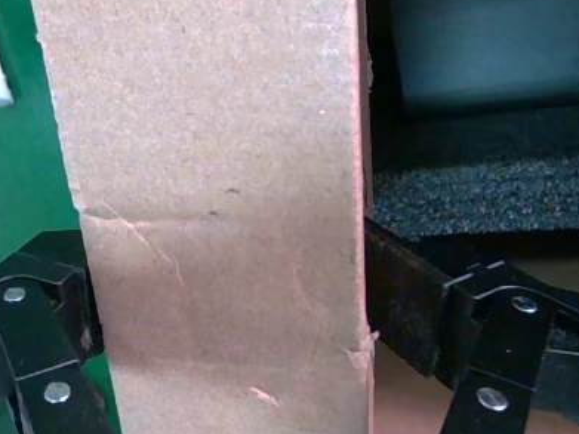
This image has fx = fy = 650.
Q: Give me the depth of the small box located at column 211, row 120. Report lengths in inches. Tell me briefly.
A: 4.5 inches, roughly.
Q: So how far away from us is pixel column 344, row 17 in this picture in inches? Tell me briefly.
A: Depth: 4.2 inches.
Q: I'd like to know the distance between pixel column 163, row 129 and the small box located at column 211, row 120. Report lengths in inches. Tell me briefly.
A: About 0.4 inches apart.
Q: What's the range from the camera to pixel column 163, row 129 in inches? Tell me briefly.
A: 4.6 inches from the camera.
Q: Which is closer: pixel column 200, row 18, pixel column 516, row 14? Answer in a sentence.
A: It's pixel column 200, row 18.
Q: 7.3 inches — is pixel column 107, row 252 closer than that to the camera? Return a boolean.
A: True
